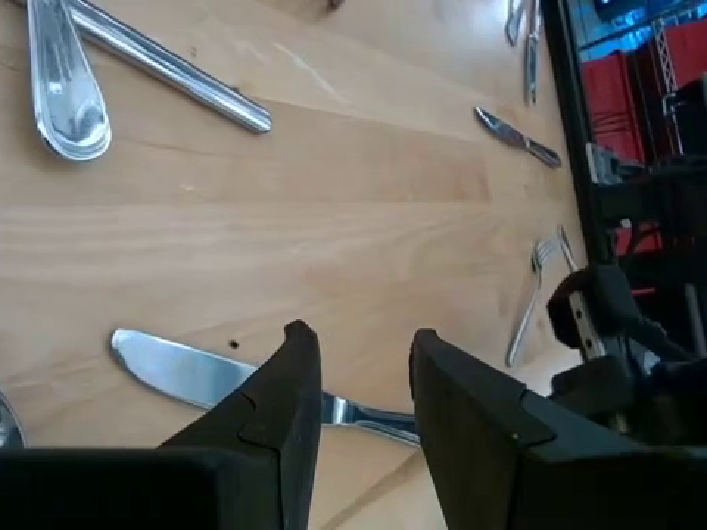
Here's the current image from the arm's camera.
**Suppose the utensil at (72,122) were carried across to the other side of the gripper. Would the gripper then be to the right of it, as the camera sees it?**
no

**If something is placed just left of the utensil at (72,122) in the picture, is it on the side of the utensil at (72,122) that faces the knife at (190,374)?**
no

